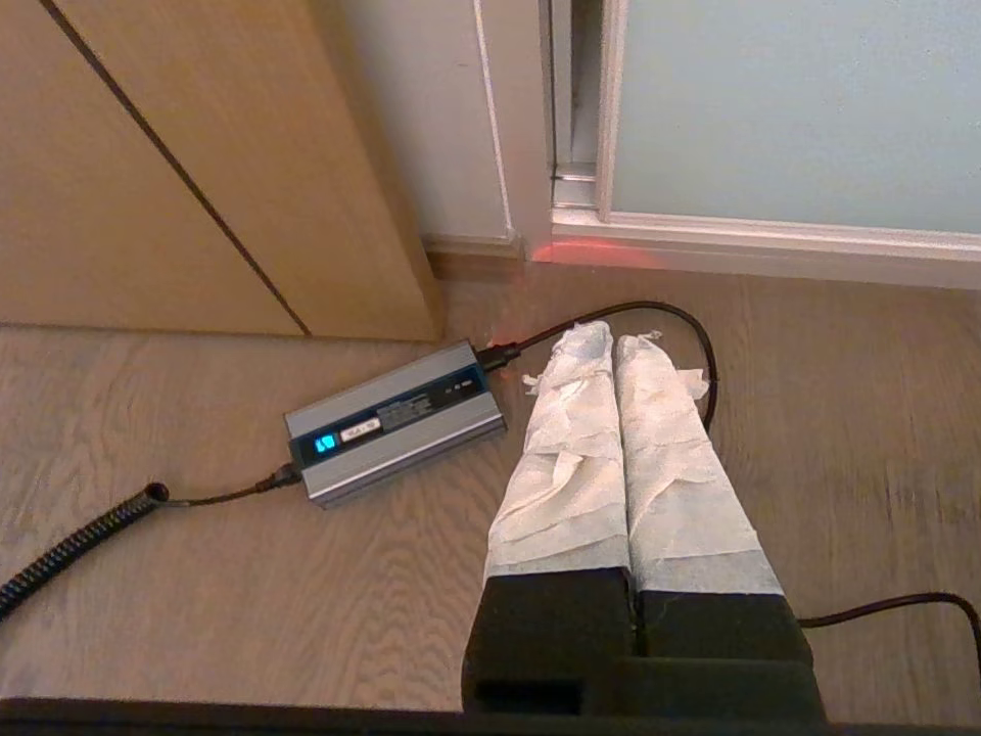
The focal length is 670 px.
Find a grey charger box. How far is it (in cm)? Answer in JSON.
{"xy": [421, 410], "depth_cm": 74.4}
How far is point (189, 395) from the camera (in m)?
0.820
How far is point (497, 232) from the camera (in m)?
0.822
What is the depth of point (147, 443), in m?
0.796
